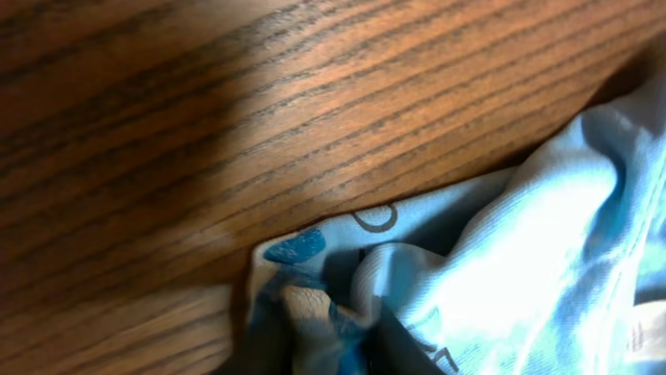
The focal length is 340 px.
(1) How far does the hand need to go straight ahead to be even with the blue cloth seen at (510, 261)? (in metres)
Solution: Looks like 0.012 metres.
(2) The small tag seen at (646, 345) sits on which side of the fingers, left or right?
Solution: The answer is right.
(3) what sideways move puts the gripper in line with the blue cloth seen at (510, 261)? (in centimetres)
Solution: Around 5.5 centimetres to the right.
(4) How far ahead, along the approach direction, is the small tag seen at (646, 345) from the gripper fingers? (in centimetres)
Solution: Roughly 2.2 centimetres ahead of the tips.
